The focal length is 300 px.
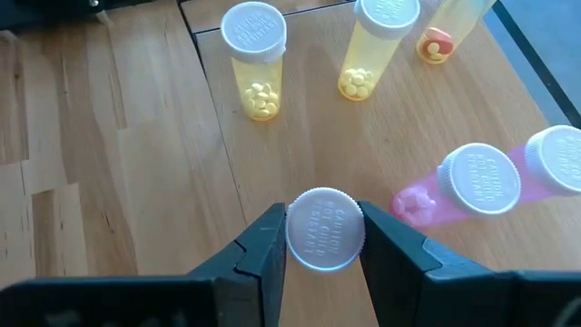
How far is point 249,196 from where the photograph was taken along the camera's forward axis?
15.6cm

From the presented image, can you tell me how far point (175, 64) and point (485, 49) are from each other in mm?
312

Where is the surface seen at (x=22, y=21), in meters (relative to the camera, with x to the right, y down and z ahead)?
(-0.311, -0.161, 0.331)

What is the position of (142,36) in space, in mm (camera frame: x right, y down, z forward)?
(-189, -154, 356)

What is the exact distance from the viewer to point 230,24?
0.117 meters

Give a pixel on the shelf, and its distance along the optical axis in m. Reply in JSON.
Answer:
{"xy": [136, 136], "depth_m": 0.316}

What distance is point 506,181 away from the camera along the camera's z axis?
0.102 metres

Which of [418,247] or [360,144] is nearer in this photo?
[418,247]

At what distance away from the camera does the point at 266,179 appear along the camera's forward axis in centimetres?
15.9

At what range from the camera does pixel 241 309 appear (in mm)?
47

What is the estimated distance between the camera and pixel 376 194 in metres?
0.160

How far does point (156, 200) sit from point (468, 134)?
0.278 metres

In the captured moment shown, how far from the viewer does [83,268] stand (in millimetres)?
271

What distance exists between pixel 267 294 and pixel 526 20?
6.637 feet

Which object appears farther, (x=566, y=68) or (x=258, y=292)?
(x=566, y=68)

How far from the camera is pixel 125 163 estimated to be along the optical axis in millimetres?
306

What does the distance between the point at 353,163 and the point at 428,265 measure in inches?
4.14

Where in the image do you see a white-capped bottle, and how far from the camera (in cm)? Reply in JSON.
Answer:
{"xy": [325, 229], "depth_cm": 9.3}

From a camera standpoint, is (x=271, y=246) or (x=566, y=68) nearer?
(x=271, y=246)
